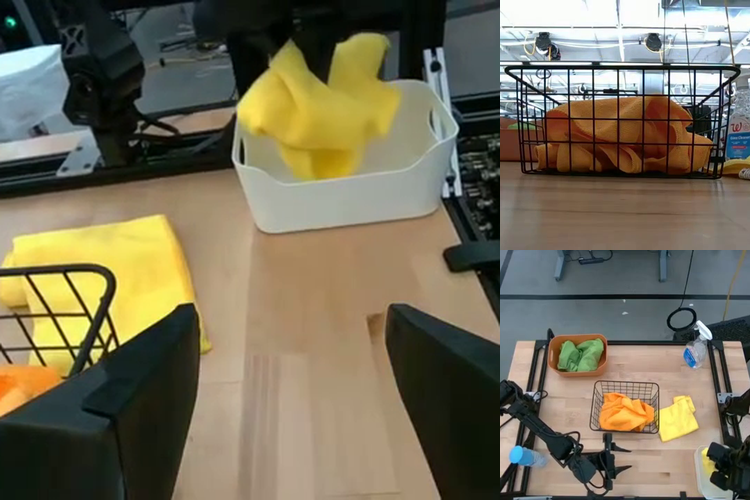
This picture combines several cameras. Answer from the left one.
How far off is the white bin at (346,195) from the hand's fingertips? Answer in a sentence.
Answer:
Distance from the claw tips to the white bin at (346,195) is estimated at 31.4 centimetres.
